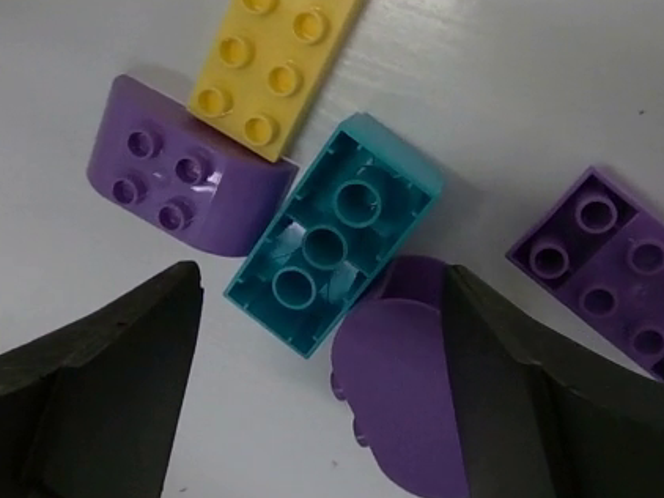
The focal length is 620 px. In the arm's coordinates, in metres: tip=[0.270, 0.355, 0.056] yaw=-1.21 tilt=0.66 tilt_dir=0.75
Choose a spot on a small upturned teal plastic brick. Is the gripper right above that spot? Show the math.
Small upturned teal plastic brick: pixel (329, 238)
Where the gripper would land: (341, 251)
Offset right in the image ≈ -0.006 m
Offset up in the image ≈ 0.002 m
Image right, in the arm's axes = (cos(yaw), sin(yaw)) = (cos(-1.21), sin(-1.21)) = (0.353, -0.936)
Image up, in the arm's axes = (-sin(yaw), cos(yaw)) = (0.936, 0.353)
Move = offset right × image right + offset up × image up = -0.006 × (0.353, -0.936) + 0.002 × (0.936, 0.353) = (0.000, 0.006) m
New position = tip + move = (0.270, 0.355) + (0.000, 0.006) = (0.270, 0.361) m
Distance to move = √(0.000² + 0.006²) = 0.006 m
Lined up (within 0.02 m)? 0.006 < 0.02, so yes
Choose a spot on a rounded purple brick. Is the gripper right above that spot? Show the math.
Rounded purple brick: pixel (405, 385)
Where the gripper would land: (341, 251)
Offset right in the image ≈ 0.019 m
Offset up in the image ≈ -0.033 m
Image right, in the arm's axes = (cos(yaw), sin(yaw)) = (cos(-1.21), sin(-1.21)) = (0.353, -0.936)
Image up, in the arm's axes = (-sin(yaw), cos(yaw)) = (0.936, 0.353)
Move = offset right × image right + offset up × image up = 0.019 × (0.353, -0.936) + (-0.033) × (0.936, 0.353) = (-0.024, -0.029) m
New position = tip + move = (0.270, 0.355) + (-0.024, -0.029) = (0.246, 0.326) m
Distance to move = √((-0.024)² + (-0.029)²) = 0.038 m
Lined up (within 0.02 m)? 0.038 ≥ 0.02, so no
